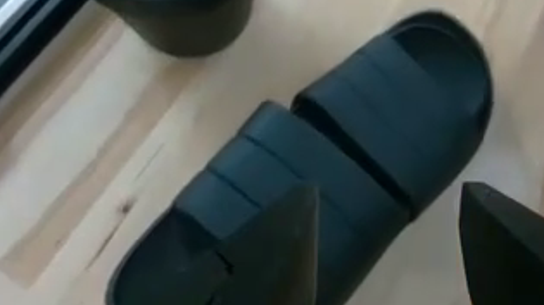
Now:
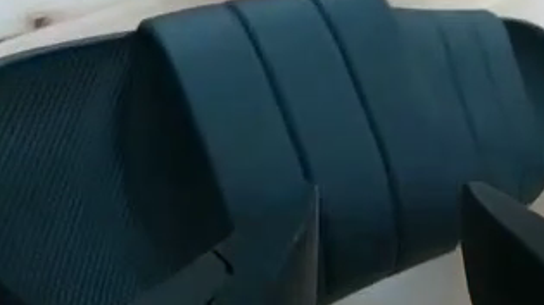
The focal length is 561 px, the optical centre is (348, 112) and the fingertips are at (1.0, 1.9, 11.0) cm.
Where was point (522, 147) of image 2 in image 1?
[444, 120]
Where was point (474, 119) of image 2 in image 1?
[397, 128]
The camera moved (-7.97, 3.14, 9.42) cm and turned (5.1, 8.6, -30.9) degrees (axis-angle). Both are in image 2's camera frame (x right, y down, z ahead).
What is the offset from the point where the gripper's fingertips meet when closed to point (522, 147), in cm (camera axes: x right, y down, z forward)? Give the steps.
Same point in image 1: (444, 120)
Lens distortion: small
Without the rotation = (444, 120) rotated by (-5.1, -8.6, 30.9) degrees = (333, 193)
Shift in x = 333 - 522 = -189 px
Pixels from centre = 333 - 348 = -15 px
Depth = (focal length * move right - pixels from centre * move ahead) / shift = (561 * (-7.97) - (-15) * 9.42) / (-189) = (-4471.17 - (-141.3)) / (-189) = -4329.87 / (-189) = 22.9 cm
Right of the camera = (x - centre x) * depth / focal length = (522 - 348) * 22.9 / 561 = 7.1 cm
Down from the camera = (y - centre y) * depth / focal length = (147 - 112) * 22.9 / 561 = 1.4 cm
Offset = (right, down, depth) - fingertips = (7.1, 1.4, 22.9) - (1.0, 1.9, 11.0) = (6.1, -0.5, 11.9) cm
Between the fingers? no
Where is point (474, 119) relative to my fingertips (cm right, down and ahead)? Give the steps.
Same point in image 1: (397, 128)
Lens distortion: small
Without the rotation = (397, 128) rotated by (-5.1, -8.6, 30.9) degrees = (288, 177)
Shift in x = 288 - 474 = -186 px
Pixels from centre = 288 - 348 = -60 px
Depth = (focal length * move right - pixels from centre * move ahead) / shift = (561 * (-7.97) - (-60) * 9.42) / (-186) = (-4471.17 - (-565.2)) / (-186) = -3905.97 / (-186) = 21.0 cm
Right of the camera = (x - centre x) * depth / focal length = (474 - 348) * 21.0 / 561 = 4.7 cm
Down from the camera = (y - centre y) * depth / focal length = (119 - 112) * 21.0 / 561 = 0.3 cm
Offset = (right, down, depth) - fingertips = (4.7, 0.3, 21.0) - (1.0, 1.9, 11.0) = (3.7, -1.6, 10.0) cm
Between the fingers? no
